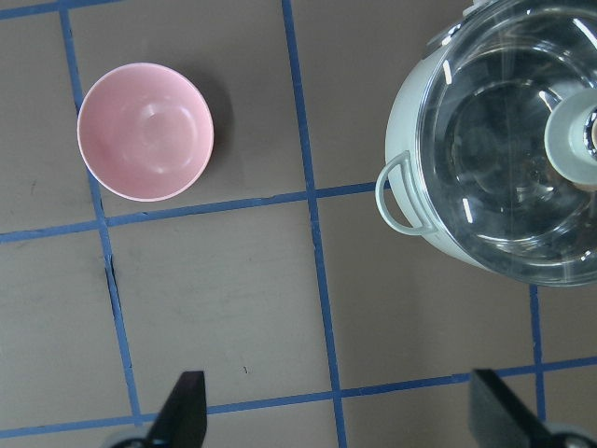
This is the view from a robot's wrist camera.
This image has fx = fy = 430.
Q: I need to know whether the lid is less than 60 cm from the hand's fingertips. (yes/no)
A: Yes.
